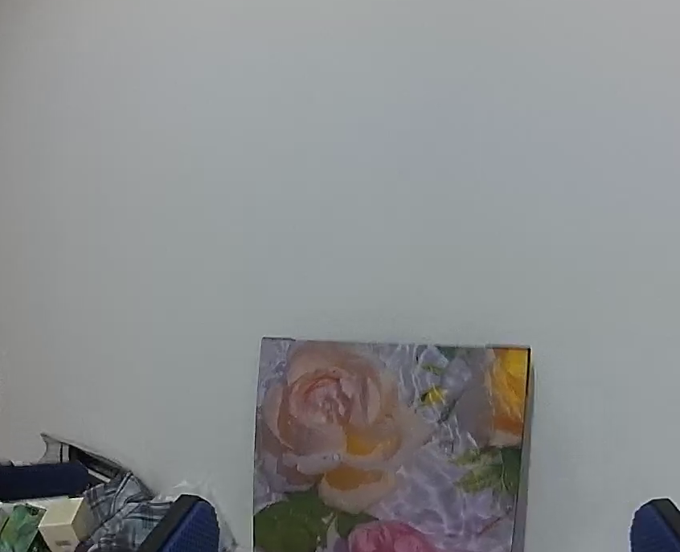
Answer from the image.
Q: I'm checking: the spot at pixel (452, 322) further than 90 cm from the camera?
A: nope
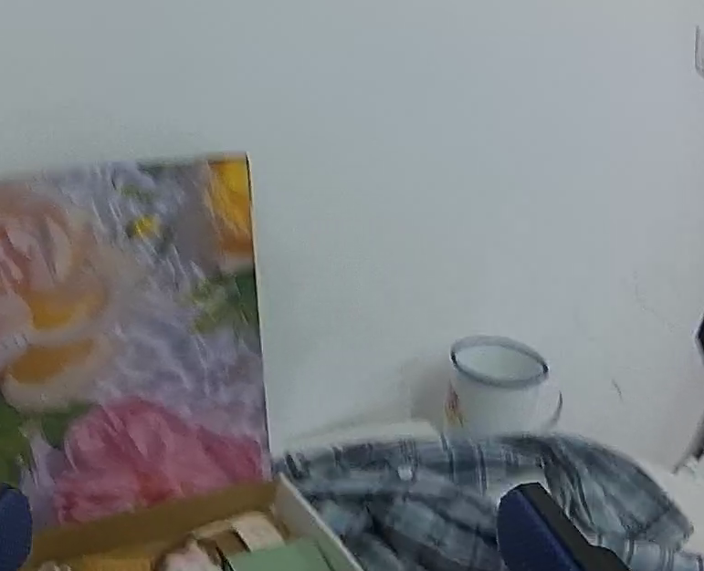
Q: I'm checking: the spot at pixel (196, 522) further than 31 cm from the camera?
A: yep
